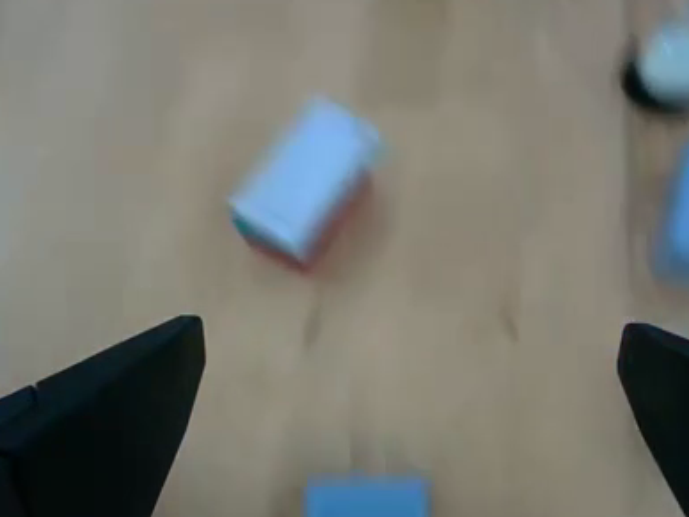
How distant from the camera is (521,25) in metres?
0.313

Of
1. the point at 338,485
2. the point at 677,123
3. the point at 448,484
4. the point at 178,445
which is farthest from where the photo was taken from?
the point at 677,123

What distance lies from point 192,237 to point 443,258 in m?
0.125

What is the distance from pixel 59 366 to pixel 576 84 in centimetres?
29.4

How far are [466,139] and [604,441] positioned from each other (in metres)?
0.154

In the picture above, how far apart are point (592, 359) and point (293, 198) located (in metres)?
0.146

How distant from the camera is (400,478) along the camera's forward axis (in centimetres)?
24.0

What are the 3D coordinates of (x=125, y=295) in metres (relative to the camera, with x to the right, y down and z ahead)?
(-0.107, 0.018, 0.283)

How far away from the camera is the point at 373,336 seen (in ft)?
0.862

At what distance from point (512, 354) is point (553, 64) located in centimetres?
15.8

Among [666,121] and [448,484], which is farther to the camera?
[666,121]

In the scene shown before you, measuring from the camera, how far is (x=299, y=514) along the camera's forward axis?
0.790 feet

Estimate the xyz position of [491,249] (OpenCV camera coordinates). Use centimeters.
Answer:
(6.9, -0.4, 27.0)

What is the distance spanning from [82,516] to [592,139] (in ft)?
0.916

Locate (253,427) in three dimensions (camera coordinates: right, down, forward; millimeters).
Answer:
(-40, 74, 255)

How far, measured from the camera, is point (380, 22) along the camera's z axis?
0.324m

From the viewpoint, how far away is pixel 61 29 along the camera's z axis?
0.349 metres

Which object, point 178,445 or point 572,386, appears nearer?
point 178,445

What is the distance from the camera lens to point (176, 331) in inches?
3.89

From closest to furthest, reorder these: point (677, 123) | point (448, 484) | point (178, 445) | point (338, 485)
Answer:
point (178, 445), point (338, 485), point (448, 484), point (677, 123)

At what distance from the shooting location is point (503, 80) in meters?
0.302

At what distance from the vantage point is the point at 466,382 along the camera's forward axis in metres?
0.251

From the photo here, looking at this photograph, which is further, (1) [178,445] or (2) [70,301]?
(2) [70,301]
